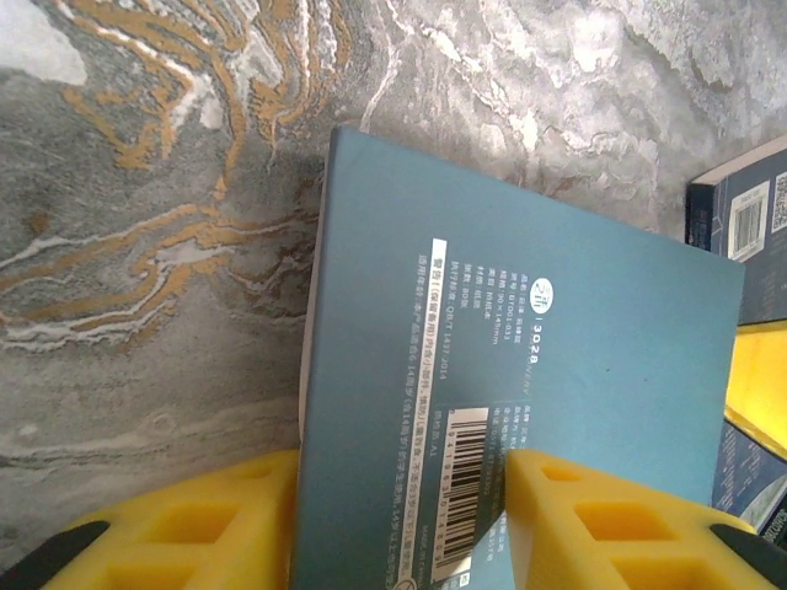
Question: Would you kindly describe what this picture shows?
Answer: A yellow two-fingered gripper is positioned around a blue-grey notebook with Chinese text and a barcode, on a grey marbled surface with other printed items at the right.

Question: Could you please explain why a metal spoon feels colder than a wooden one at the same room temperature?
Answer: Metal conducts heat away from your hand faster than wood does.

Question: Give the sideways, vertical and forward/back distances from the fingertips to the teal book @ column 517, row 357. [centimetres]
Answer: Right 2.1 cm, up 2.2 cm, forward 0.9 cm

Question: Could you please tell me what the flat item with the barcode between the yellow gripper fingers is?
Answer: It looks like a notebook with a blue-grey cover, seen from the back.

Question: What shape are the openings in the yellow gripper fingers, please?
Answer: Roughly rectangular.

